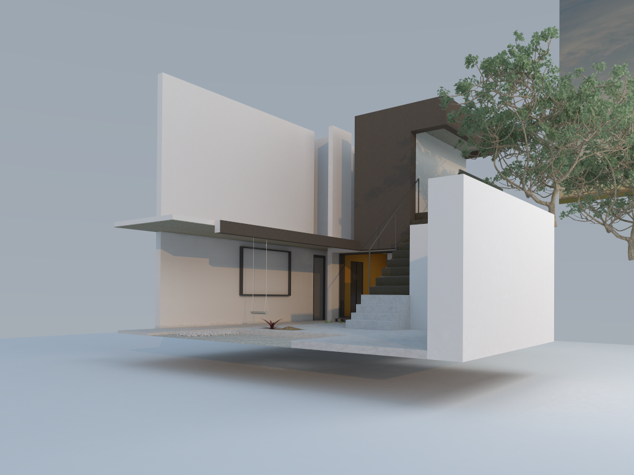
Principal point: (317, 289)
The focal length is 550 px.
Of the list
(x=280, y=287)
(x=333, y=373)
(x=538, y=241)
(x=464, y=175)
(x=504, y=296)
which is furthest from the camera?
(x=280, y=287)

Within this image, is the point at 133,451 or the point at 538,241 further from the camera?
the point at 538,241

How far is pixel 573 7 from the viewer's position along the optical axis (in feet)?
76.5

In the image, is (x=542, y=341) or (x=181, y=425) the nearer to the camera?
(x=181, y=425)

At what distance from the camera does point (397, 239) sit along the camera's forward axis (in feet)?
47.3

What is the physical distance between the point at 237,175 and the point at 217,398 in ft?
26.1

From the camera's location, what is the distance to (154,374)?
9.95m

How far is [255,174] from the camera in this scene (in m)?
14.7

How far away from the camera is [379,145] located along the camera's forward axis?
14791 mm

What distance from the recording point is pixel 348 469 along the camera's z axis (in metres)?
4.60

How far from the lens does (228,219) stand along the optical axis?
14.0 m

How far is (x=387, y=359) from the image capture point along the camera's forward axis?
12.7 meters

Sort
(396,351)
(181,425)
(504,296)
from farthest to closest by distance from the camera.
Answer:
1. (504,296)
2. (396,351)
3. (181,425)

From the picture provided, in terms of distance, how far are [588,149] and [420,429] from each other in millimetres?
13592

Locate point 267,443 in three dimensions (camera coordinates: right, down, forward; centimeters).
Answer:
(-48, 152, 538)

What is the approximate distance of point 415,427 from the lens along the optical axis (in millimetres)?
6062

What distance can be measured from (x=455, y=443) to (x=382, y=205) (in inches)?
395

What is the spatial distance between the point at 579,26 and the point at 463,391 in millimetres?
21380

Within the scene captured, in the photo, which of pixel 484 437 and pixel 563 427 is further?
pixel 563 427

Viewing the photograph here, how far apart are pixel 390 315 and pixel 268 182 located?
5871mm

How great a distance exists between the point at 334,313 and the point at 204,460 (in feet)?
37.8

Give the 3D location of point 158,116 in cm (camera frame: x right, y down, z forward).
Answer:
(-360, -393, 1244)

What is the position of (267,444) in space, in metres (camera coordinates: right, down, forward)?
(-0.49, 1.52, 5.34)
